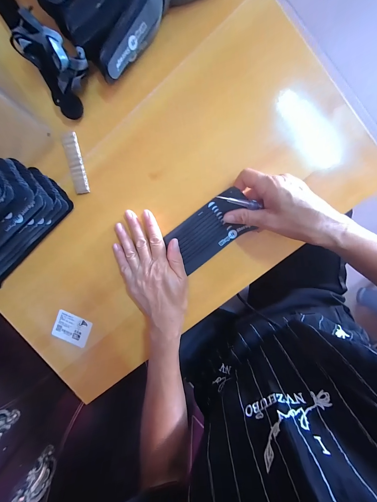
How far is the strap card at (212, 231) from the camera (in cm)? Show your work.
Edge pixels: (182, 260), (261, 205)
Real size ~ 13.8 cm
Size in pixels = sqrt((261 - 182)**2 + (260 - 205)**2) = 96 px
Focal length ~ 200 px
Distance = focal length * real size / size in pixels = 200 * 13.8 / 96 = 28.8 cm
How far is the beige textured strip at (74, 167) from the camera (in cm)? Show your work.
Edge pixels: (68, 132), (83, 194)
Real size ~ 9.2 cm
Size in pixels = sqrt((83 - 68)**2 + (194 - 132)**2) = 64 px
Distance = focal length * real size / size in pixels = 200 * 9.2 / 64 = 28.7 cm
